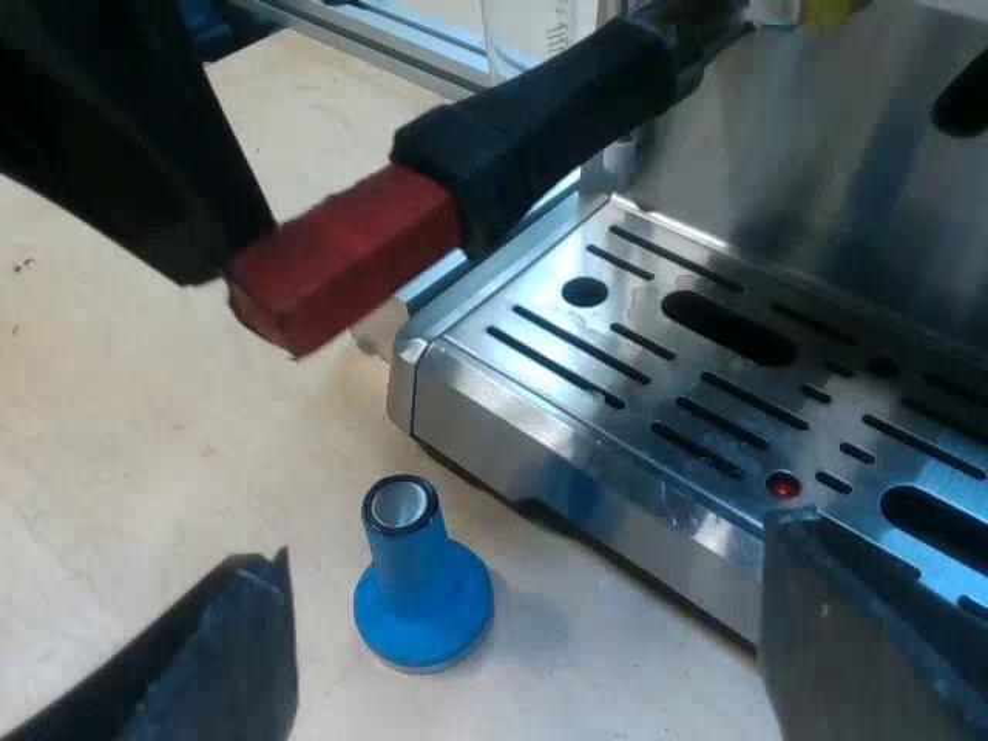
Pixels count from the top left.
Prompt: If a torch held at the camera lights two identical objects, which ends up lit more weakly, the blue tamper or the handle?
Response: the blue tamper

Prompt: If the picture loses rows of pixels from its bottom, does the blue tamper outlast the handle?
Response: no

